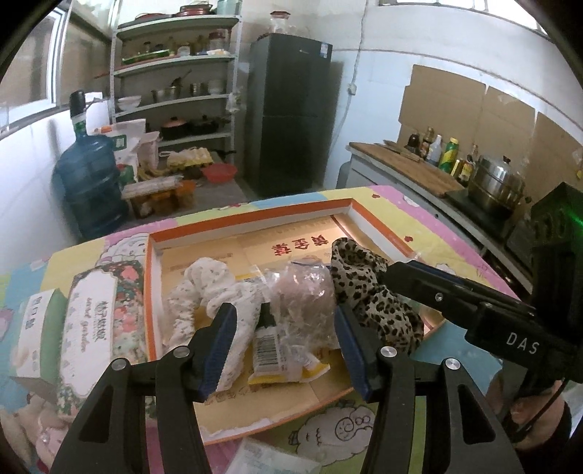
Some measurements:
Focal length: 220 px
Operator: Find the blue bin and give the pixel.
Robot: Not in this picture.
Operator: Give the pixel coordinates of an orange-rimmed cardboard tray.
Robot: [255, 219]
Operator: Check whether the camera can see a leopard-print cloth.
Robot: Yes.
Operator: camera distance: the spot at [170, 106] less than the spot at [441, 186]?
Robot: No.
